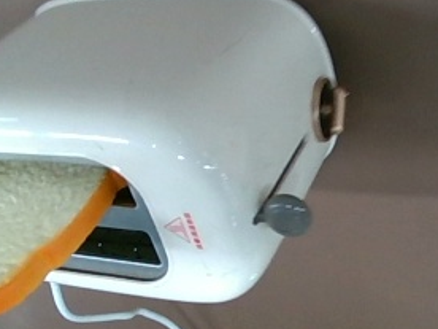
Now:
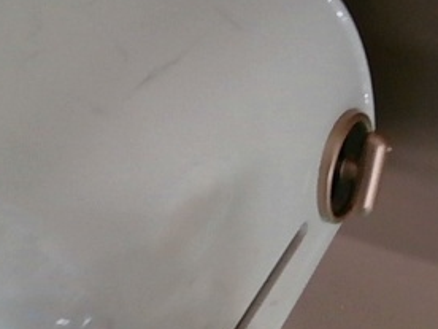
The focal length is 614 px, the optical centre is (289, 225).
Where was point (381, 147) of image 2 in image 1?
[342, 93]
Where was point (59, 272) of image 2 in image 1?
[204, 123]
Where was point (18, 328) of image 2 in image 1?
[190, 146]
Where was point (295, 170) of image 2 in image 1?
[299, 101]
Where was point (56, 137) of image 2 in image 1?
[190, 73]
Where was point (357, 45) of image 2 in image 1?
[321, 42]
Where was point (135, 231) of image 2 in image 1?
[233, 109]
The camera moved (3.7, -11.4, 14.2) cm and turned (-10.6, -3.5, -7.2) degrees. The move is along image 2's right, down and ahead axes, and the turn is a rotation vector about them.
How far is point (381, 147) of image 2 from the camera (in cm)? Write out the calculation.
Same point in image 1: (342, 93)
Lens distortion: small
Corrected for the turn = (342, 93) rotated by (10.6, 3.5, 7.2) degrees = (409, -23)
Parallax in y = -23 − 147 = -170 px
Pixels from centre = -23 − 225 = -248 px
Depth = (focal length × move down − pixels from centre × move ahead) ÷ parallax = (614 × (-11.4) − (-248) × 14.2) ÷ (-170) = (-6999.6 − (-3521.6)) ÷ (-170) = -3478 ÷ (-170) = 20.5 cm
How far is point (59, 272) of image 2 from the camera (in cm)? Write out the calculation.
Same point in image 1: (204, 123)
Lens distortion: small
Corrected for the turn = (204, 123) rotated by (10.6, 3.5, 7.2) degrees = (260, -6)
Parallax in y = -6 − 272 = -278 px
Pixels from centre = -6 − 225 = -231 px
Depth = (focal length × move down − pixels from centre × move ahead) ÷ parallax = (614 × (-11.4) − (-231) × 14.2) ÷ (-278) = (-6999.6 − (-3280.2)) ÷ (-278) = -3719.4 ÷ (-278) = 13.4 cm
